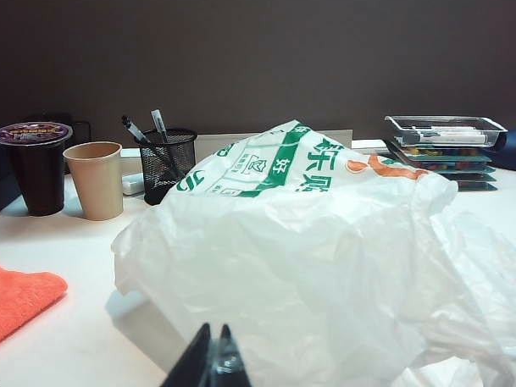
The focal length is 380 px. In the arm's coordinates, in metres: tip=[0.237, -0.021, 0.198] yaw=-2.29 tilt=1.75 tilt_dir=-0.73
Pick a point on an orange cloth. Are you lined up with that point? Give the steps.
Orange cloth: at (8, 296)
Going straight down, the gripper lands: below the image
Offset right in the image ~ -0.225 m
Offset up in the image ~ 0.226 m
Image right, in the arm's axes = (cos(yaw), sin(yaw)) = (cos(-2.29), sin(-2.29)) = (-0.659, -0.752)
Image up, in the arm's axes = (-sin(yaw), cos(yaw)) = (0.752, -0.659)
Move = offset right * image right + offset up * image up = -0.225 * (-0.659, -0.752) + 0.226 * (0.752, -0.659) = (0.318, 0.020) m
Goal = tip + move = (0.237, -0.021) + (0.318, 0.020) = (0.555, -0.001) m
Length of the move = sqrt(0.318**2 + 0.020**2) = 0.319 m
Lined up (within 0.02 m)? 0.319 >= 0.02, so no
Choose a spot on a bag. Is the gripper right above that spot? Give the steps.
Bag: at (330, 251)
Going straight down, the gripper lands: below the image
Offset right in the image ~ 0.058 m
Offset up in the image ~ 0.153 m
Image right, in the arm's axes = (cos(yaw), sin(yaw)) = (cos(-2.29), sin(-2.29)) = (-0.659, -0.752)
Image up, in the arm's axes = (-sin(yaw), cos(yaw)) = (0.752, -0.659)
Move = offset right * image right + offset up * image up = 0.058 * (-0.659, -0.752) + 0.153 * (0.752, -0.659) = (0.077, -0.144) m
Goal = tip + move = (0.237, -0.021) + (0.077, -0.144) = (0.314, -0.165) m
Length of the move = sqrt(0.077**2 + (-0.144)**2) = 0.163 m
Lined up (within 0.02 m)? 0.163 >= 0.02, so no
